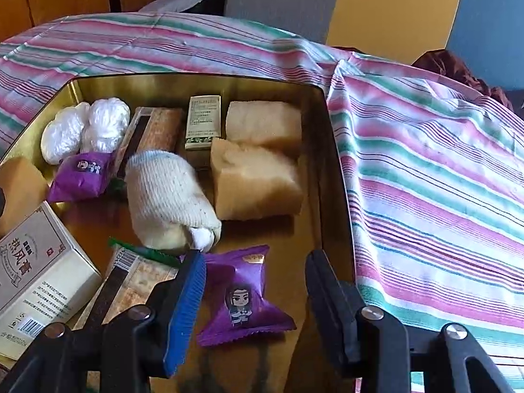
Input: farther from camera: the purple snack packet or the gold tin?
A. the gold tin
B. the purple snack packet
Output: A
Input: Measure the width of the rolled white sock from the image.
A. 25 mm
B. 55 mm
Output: B
